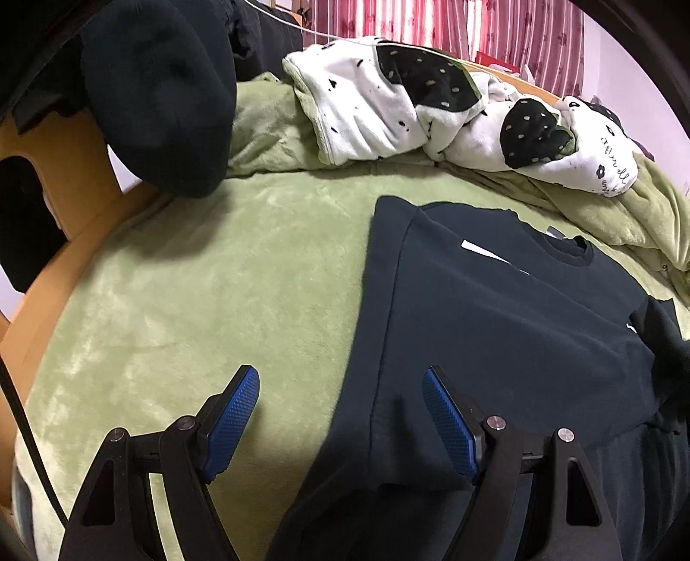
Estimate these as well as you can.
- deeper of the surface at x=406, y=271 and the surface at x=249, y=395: surface at x=406, y=271
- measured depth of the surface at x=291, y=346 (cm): 18
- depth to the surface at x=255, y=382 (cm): 12
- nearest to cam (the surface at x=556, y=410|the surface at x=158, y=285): surface at x=556, y=410
